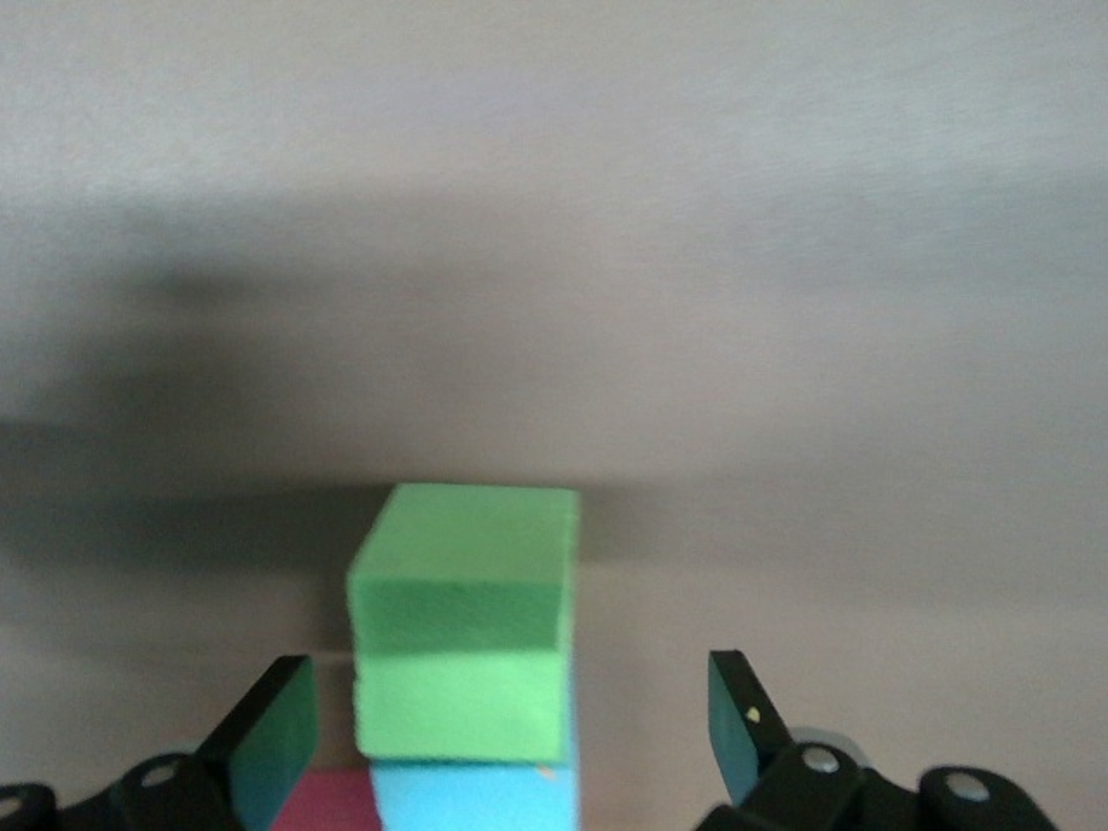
| distance the green block at (459, 580) to the light blue block at (421, 795) | 2.8 in |
| the green block at (459, 580) physical width | 2.2 in |
| the green block at (459, 580) maximum length | 3.3 in |
| lens-to-green block at (459, 580) distance | 6.6 in |
